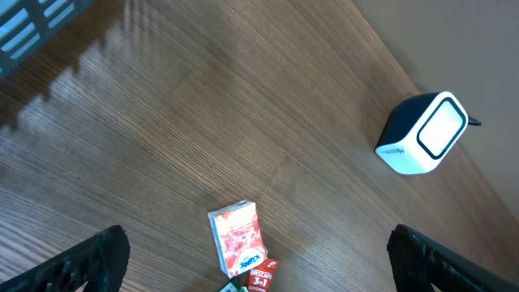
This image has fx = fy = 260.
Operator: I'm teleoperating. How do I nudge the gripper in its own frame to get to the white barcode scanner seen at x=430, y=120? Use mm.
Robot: Right by 254 millimeters, down by 65 millimeters, forward by 300 millimeters.
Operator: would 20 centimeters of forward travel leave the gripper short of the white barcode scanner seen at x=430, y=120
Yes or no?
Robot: Yes.
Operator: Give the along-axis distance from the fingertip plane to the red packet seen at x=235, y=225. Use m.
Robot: About 0.153 meters.
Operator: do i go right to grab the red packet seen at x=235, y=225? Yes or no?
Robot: No.
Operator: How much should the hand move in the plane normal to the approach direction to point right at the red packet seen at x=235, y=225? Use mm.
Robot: Left by 28 millimeters, down by 135 millimeters.
